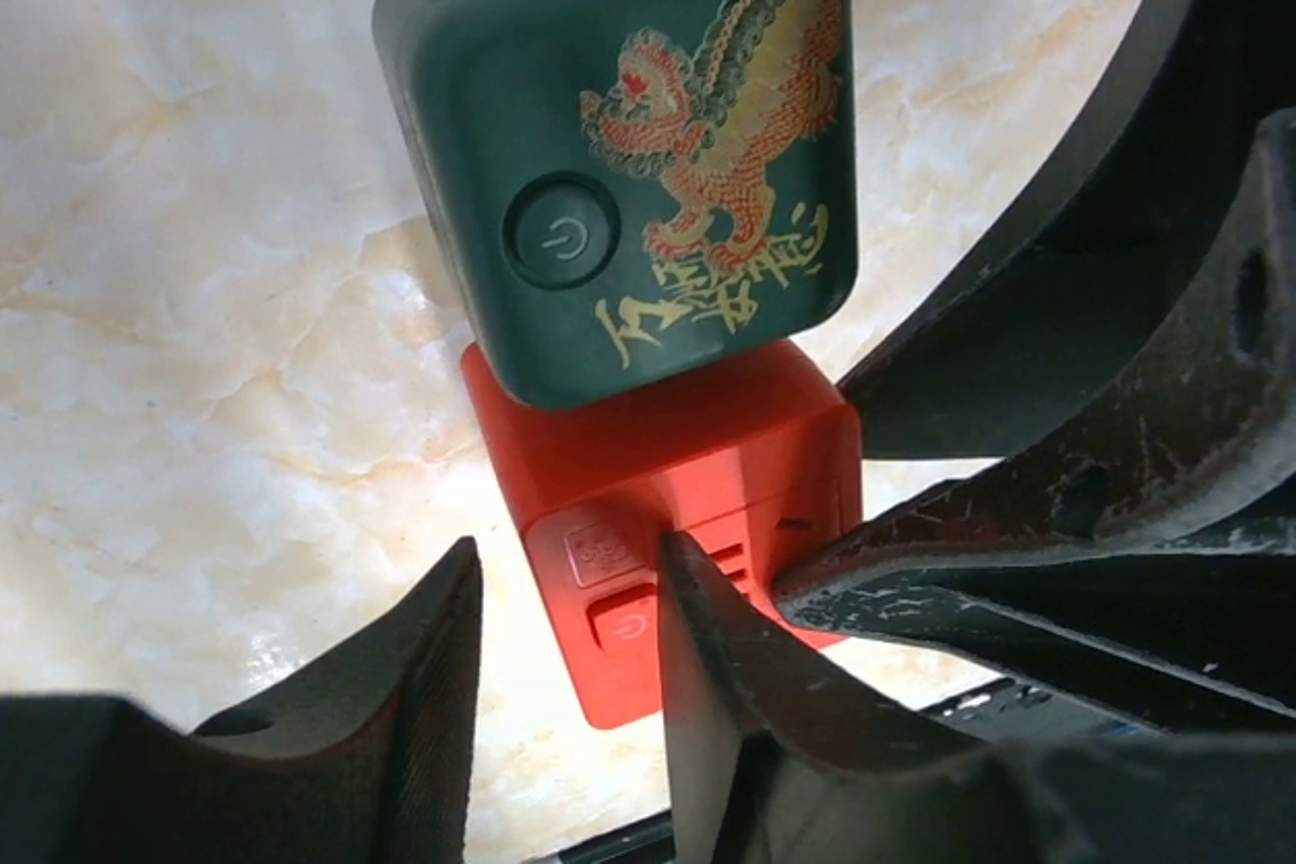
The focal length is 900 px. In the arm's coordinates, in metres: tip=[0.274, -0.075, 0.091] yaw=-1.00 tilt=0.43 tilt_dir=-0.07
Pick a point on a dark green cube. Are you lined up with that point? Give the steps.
Dark green cube: pixel (614, 71)
Where the gripper would land: (572, 555)
Gap right in the picture ≈ 0.005 m
Gap up in the picture ≈ 0.076 m
Picture right, in the arm's axes = (cos(yaw), sin(yaw)) = (cos(-1.00), sin(-1.00)) = (0.540, -0.841)
Picture up, in the arm's axes = (-sin(yaw), cos(yaw)) = (0.841, 0.540)
Move = gap right × picture right + gap up × picture up = 0.005 × (0.540, -0.841) + 0.076 × (0.841, 0.540) = (0.067, 0.037) m
New position = tip + move = (0.274, -0.075) + (0.067, 0.037) = (0.341, -0.038) m
Length of the move = √(0.067² + 0.037²) = 0.077 m
Lined up (within 0.02 m)? 0.077 ≥ 0.02, so no
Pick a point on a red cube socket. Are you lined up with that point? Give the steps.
Red cube socket: pixel (720, 453)
Where the gripper would land: (572, 555)
Gap right in the picture ≈ 0.024 m
Gap up in the picture ≈ 0.017 m
Picture right, in the arm's axes = (cos(yaw), sin(yaw)) = (cos(-1.00), sin(-1.00)) = (0.540, -0.841)
Picture up, in the arm's axes = (-sin(yaw), cos(yaw)) = (0.841, 0.540)
Move = gap right × picture right + gap up × picture up = 0.024 × (0.540, -0.841) + 0.017 × (0.841, 0.540) = (0.027, -0.011) m
New position = tip + move = (0.274, -0.075) + (0.027, -0.011) = (0.301, -0.086) m
Length of the move = √(0.027² + (-0.011)²) = 0.029 m
Lined up (within 0.02 m)? 0.029 ≥ 0.02, so no
